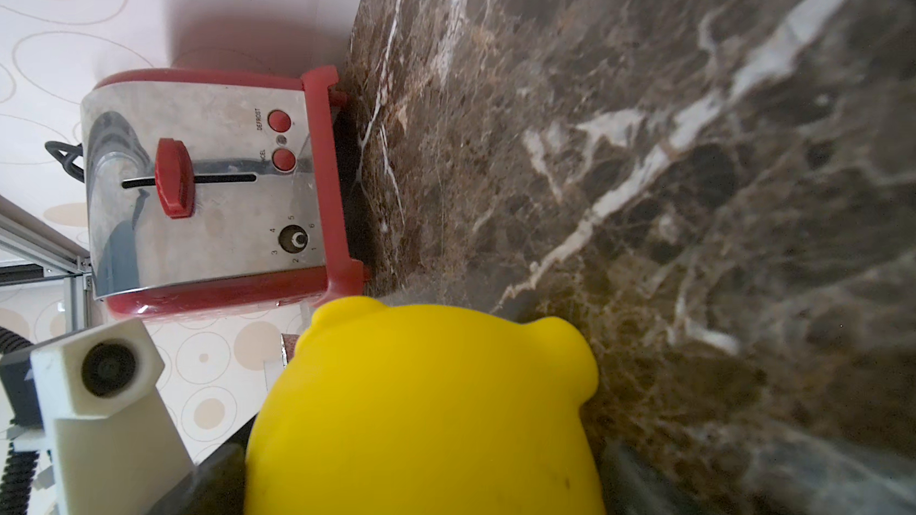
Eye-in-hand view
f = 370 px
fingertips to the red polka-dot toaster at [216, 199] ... 231 mm
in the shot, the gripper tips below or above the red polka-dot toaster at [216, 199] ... below
